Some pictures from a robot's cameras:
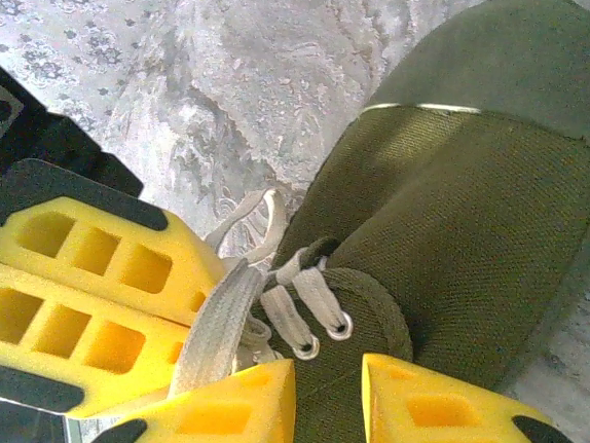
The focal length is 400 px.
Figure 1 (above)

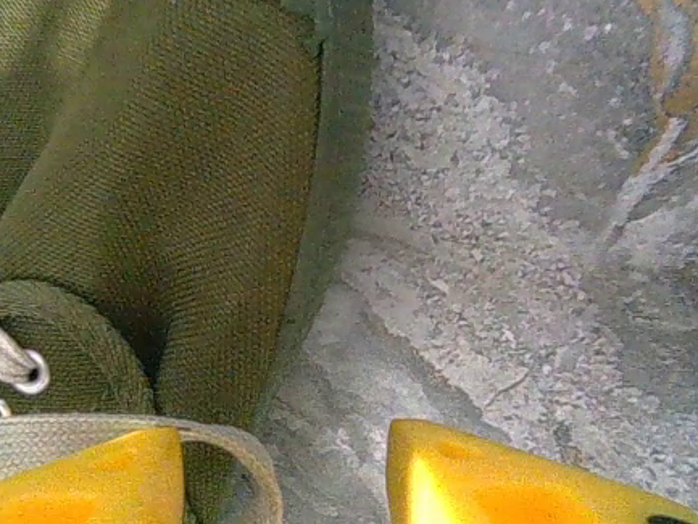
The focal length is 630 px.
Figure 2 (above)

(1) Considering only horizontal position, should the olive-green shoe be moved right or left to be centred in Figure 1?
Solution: left
